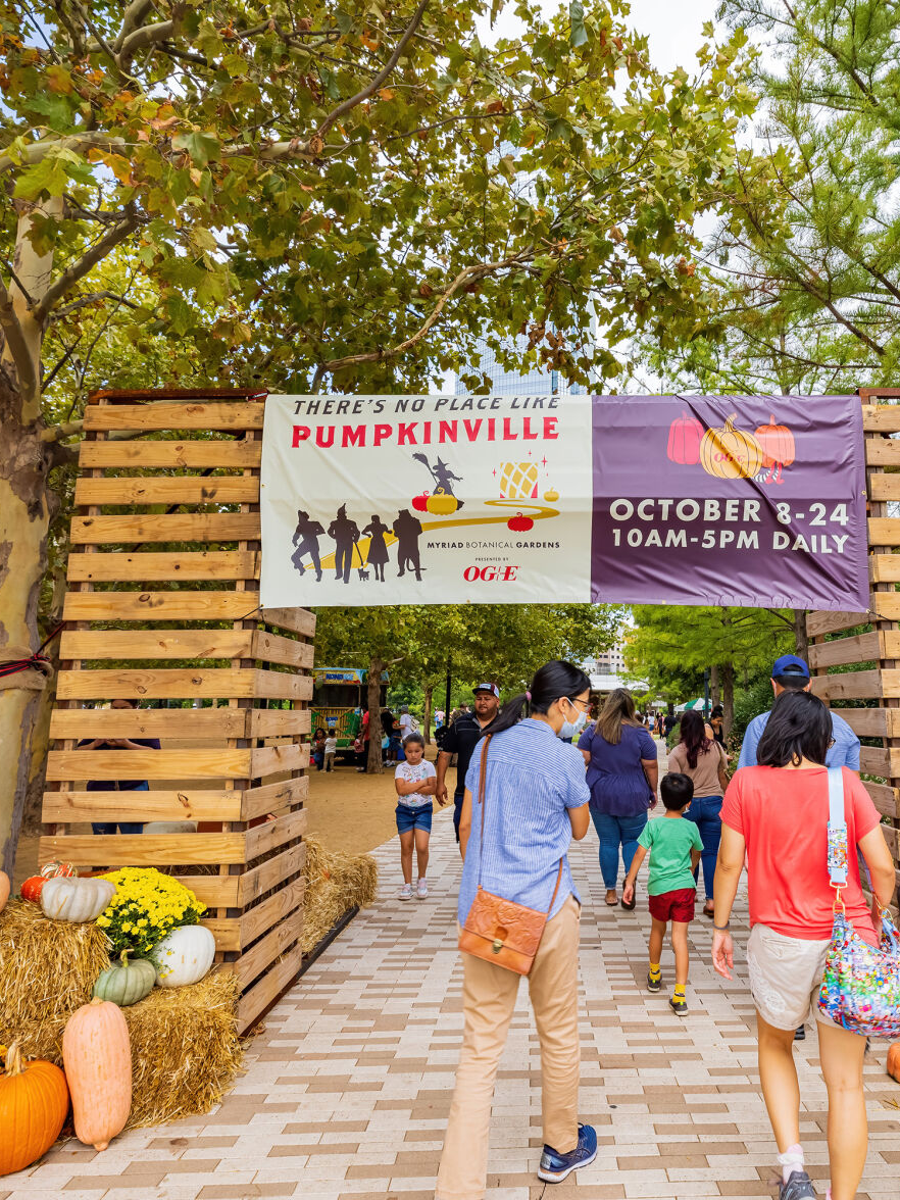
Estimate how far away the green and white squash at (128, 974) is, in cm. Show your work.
Edge pixels: (127, 949), (101, 1001)
Real span ≈ 29.1 cm
Apparent span = √((127 − 101)² + (1001 − 949)²) = 58 px
Focal length ≈ 780 px
Distance from the camera = focal length × real span / apparent span = 780 × 29.1 / 58 = 391.3 cm
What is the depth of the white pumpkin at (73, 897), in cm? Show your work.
Edge pixels: (41, 894), (111, 899)
Real span ≈ 36.9 cm
Apparent span = √((111 − 41)² + (899 − 894)²) = 70 px
Distance from the camera = focal length × real span / apparent span = 780 × 36.9 / 70 = 411.2 cm
